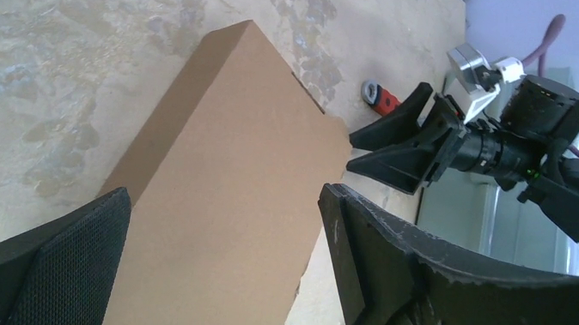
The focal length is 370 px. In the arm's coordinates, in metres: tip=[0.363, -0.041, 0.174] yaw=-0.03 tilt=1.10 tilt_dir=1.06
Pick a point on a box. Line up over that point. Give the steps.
Box: at (236, 152)
Going straight down, the gripper lands at: (88, 172)
Gap right in the image ≈ 0.088 m
Gap up in the image ≈ 0.016 m
Image right, in the arm's axes = (cos(yaw), sin(yaw)) = (cos(-0.03), sin(-0.03)) = (1.000, -0.030)
Image up, in the arm's axes = (-sin(yaw), cos(yaw)) = (0.030, 1.000)
Move = gap right × image right + gap up × image up = 0.088 × (1.000, -0.030) + 0.016 × (0.030, 1.000) = (0.088, 0.013) m
Goal = tip + move = (0.363, -0.041) + (0.088, 0.013) = (0.451, -0.028) m
Distance to move = √(0.088² + 0.013²) = 0.089 m
Lined up before the move (within 0.02 m)? 0.089 ≥ 0.02, so no
